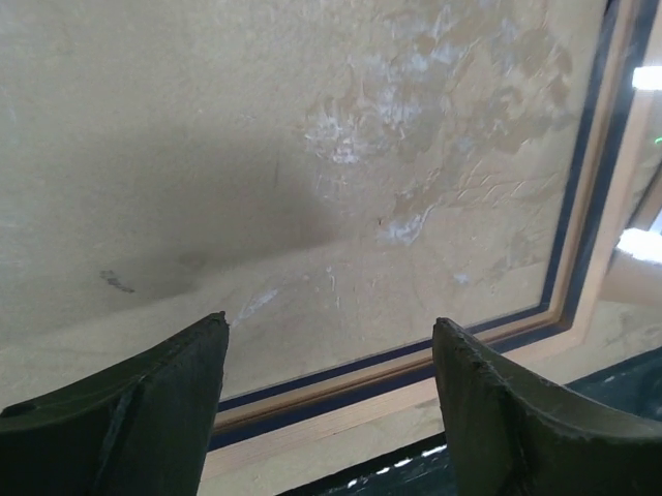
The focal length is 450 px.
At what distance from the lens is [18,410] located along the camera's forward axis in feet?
0.249

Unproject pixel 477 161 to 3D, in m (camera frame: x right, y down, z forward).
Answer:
(0.064, -0.037, 0.189)

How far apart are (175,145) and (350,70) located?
6.3 centimetres

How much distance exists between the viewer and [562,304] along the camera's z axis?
0.241m

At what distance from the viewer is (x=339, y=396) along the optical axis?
0.209m

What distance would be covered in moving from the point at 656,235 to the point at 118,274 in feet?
0.958

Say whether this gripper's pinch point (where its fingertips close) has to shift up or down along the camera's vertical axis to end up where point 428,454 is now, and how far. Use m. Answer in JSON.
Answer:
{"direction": "down", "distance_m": 0.105}

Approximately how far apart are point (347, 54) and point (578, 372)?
0.888 feet

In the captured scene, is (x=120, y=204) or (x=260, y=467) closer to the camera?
(x=120, y=204)

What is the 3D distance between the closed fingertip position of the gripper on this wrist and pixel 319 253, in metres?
0.039

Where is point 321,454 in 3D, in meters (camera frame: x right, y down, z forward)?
(-0.005, 0.108, 0.232)

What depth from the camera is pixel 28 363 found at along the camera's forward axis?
0.155 metres

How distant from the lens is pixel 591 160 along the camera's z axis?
216mm

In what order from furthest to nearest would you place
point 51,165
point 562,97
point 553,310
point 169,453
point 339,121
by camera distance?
point 553,310 → point 562,97 → point 339,121 → point 51,165 → point 169,453

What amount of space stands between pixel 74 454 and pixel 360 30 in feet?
0.460

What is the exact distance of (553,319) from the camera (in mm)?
242

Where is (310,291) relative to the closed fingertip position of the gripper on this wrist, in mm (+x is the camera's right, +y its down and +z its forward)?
(-8, -7, 37)

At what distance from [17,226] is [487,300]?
203 millimetres

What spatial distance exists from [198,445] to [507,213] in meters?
0.165

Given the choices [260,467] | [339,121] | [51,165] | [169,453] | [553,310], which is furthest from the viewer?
[553,310]

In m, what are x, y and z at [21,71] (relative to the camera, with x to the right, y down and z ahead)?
(-0.082, -0.047, 0.121)

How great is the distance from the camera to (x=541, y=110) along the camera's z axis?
0.191 m

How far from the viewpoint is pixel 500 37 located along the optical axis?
0.168 m

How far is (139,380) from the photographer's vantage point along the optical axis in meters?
0.090

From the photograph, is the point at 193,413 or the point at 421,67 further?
the point at 421,67

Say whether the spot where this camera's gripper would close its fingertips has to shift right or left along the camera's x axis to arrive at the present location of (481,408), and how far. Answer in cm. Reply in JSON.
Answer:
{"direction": "right", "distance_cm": 3.2}

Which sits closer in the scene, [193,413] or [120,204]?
[193,413]
